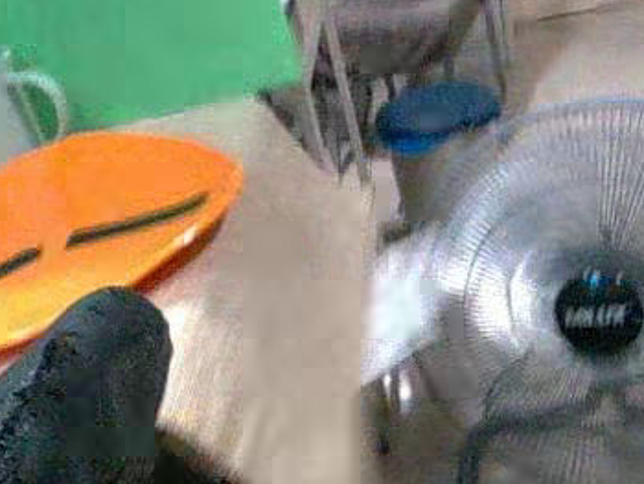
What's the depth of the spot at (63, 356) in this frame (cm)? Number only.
7.8
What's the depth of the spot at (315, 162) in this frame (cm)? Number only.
48.9
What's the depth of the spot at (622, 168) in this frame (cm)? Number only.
81.3
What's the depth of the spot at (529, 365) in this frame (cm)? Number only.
80.9
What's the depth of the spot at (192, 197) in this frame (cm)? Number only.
38.9
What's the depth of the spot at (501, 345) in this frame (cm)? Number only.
82.6
